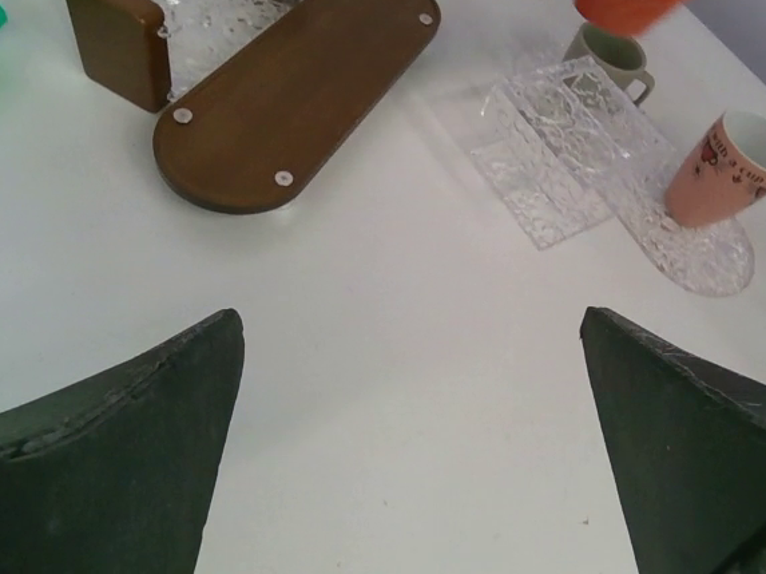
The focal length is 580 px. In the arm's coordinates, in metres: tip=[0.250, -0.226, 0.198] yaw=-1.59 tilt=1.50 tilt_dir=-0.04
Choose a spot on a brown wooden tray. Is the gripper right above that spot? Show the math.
Brown wooden tray: pixel (257, 126)
Going straight down, the gripper lands at: (315, 489)
Offset right in the picture ≈ -0.065 m
Offset up in the picture ≈ 0.217 m
Picture right, in the arm's axes = (cos(yaw), sin(yaw)) = (cos(-1.59), sin(-1.59)) = (-0.019, -1.000)
Picture up, in the arm's axes = (-sin(yaw), cos(yaw)) = (1.000, -0.019)
Move = offset right × picture right + offset up × picture up = -0.065 × (-0.019, -1.000) + 0.217 × (1.000, -0.019) = (0.218, 0.061) m
Target = tip + move = (0.250, -0.226) + (0.218, 0.061) = (0.468, -0.165) m
Distance to move = √(0.218² + 0.061²) = 0.226 m
Lined up (within 0.02 m)? 0.226 ≥ 0.02, so no
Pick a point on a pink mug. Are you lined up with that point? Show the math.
Pink mug: pixel (741, 162)
Going straight down, the gripper lands at: (315, 489)
Offset right in the picture ≈ 0.269 m
Offset up in the picture ≈ 0.216 m
Picture right, in the arm's axes = (cos(yaw), sin(yaw)) = (cos(-1.59), sin(-1.59)) = (-0.019, -1.000)
Picture up, in the arm's axes = (-sin(yaw), cos(yaw)) = (1.000, -0.019)
Move = offset right × picture right + offset up × picture up = 0.269 × (-0.019, -1.000) + 0.216 × (1.000, -0.019) = (0.211, -0.273) m
Target = tip + move = (0.250, -0.226) + (0.211, -0.273) = (0.461, -0.499) m
Distance to move = √(0.211² + (-0.273)²) = 0.345 m
Lined up (within 0.02 m)? 0.345 ≥ 0.02, so no
